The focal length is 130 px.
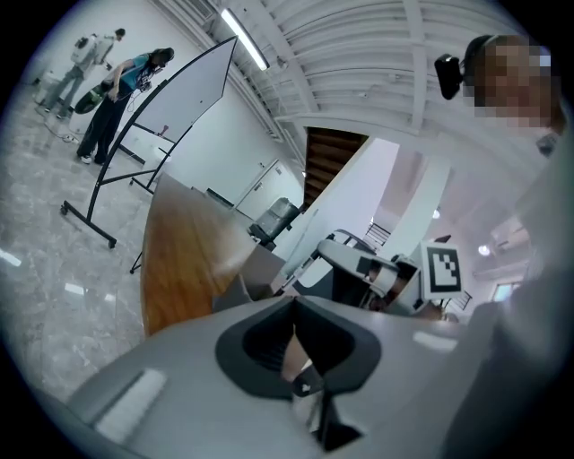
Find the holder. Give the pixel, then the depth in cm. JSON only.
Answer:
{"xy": [259, 268], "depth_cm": 25.2}

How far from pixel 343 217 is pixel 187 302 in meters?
2.00

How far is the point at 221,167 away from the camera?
9.297ft

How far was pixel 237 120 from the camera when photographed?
7.957 feet

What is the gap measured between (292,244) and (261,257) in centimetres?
114.3

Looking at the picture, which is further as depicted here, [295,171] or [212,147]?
[295,171]

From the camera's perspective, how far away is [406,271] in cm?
12.6

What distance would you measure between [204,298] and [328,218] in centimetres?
156.0

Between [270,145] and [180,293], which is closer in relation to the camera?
[180,293]

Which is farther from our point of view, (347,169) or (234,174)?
(234,174)

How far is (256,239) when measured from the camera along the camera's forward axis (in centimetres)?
199.2

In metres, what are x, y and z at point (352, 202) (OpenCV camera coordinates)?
(0.915, -0.400, 1.830)

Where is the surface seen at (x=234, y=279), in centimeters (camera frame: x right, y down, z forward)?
(-9.5, 8.8, 22.2)

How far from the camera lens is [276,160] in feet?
11.71

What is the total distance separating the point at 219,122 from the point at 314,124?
1.98 metres

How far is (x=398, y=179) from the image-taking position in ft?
8.99

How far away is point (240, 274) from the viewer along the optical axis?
0.23 metres

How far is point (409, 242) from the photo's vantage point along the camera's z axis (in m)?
0.77
